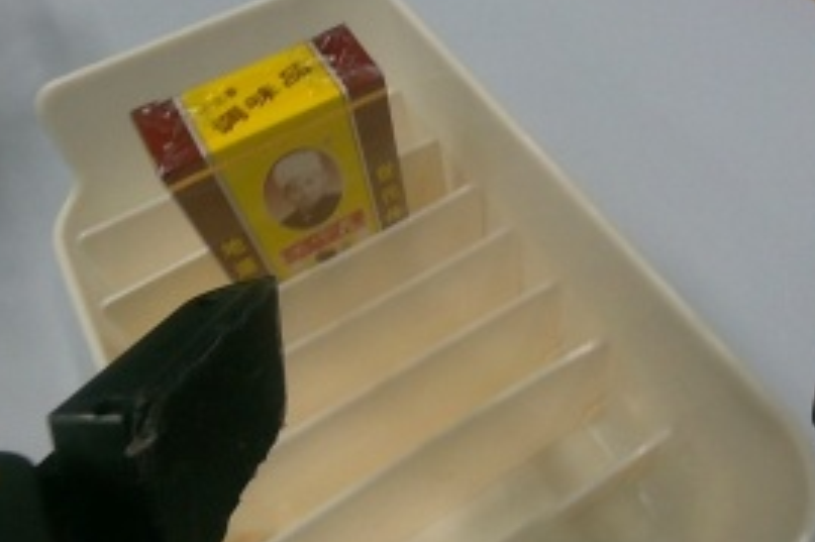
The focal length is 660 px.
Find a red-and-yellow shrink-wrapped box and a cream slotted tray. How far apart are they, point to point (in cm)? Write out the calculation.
Red-and-yellow shrink-wrapped box: pixel (268, 140), depth ~ 15.8 cm
Cream slotted tray: pixel (534, 485), depth ~ 23.4 cm
Gap across the image ~ 12.7 cm
Depth gap = 23.4 - 15.8 = 7.6 cm
Distance = sqrt(gap across the image**2 + depth gap**2) = sqrt(12.7**2 + 7.6**2) = 14.8 cm
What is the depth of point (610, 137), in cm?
32.1
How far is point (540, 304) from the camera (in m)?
0.204
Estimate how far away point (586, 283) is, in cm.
19.4
